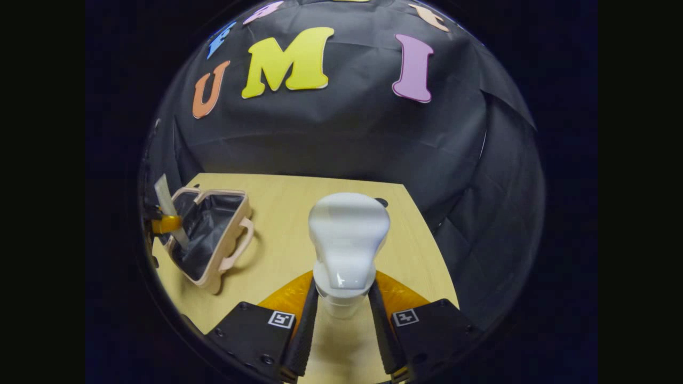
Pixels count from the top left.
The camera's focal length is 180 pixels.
more remote of the spot at pixel (368, 107) and the spot at pixel (303, 252)	the spot at pixel (368, 107)
depth at the spot at pixel (300, 148)	0.636 m
closer to camera (the spot at pixel (455, 150) vs the spot at pixel (336, 265))	the spot at pixel (336, 265)
which farther the spot at pixel (398, 245) or the spot at pixel (280, 280)	the spot at pixel (398, 245)
